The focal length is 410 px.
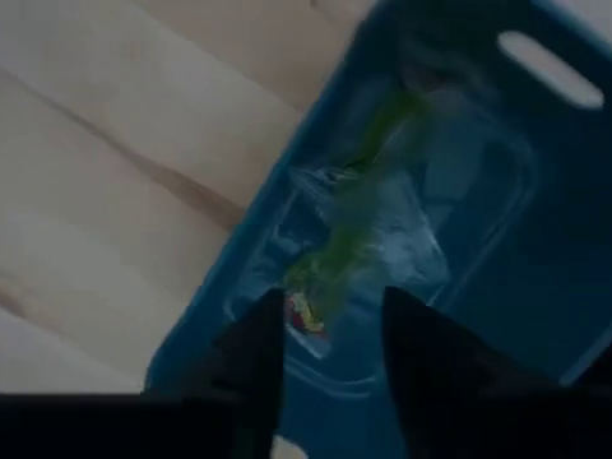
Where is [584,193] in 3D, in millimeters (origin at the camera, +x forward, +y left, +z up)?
(139, -91, 12)

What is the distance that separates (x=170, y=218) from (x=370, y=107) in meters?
0.09

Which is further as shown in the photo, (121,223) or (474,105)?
(121,223)

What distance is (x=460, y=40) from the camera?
4.52 inches

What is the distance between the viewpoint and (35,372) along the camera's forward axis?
0.18 meters

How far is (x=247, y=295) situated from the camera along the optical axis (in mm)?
150

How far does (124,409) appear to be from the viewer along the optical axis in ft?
0.11

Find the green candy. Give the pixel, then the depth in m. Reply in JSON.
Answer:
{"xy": [366, 218], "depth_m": 0.147}

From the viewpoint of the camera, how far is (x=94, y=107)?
0.505 ft

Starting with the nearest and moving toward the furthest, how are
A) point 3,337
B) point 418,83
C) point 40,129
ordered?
1. point 418,83
2. point 40,129
3. point 3,337

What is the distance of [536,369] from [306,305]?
7.5cm

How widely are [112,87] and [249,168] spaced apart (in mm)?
59

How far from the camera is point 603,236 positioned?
13.1 cm

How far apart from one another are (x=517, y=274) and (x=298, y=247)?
0.08 metres

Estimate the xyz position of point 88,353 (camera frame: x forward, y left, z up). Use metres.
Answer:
(0.182, 0.099, -0.056)

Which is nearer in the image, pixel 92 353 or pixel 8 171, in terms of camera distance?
pixel 8 171

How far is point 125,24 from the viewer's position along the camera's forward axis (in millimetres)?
146

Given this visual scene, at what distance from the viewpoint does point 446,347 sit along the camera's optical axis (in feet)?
0.23
